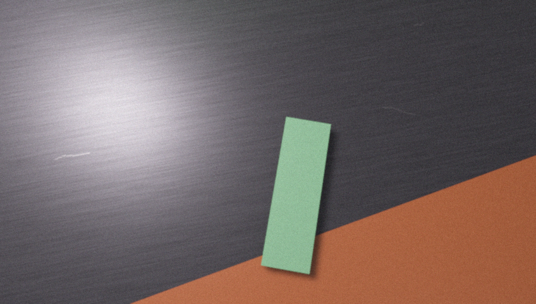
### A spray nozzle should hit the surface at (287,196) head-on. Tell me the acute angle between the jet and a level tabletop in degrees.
90°

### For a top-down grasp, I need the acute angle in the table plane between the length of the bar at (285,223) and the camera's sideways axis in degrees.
80°

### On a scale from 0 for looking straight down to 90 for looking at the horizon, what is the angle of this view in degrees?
12°

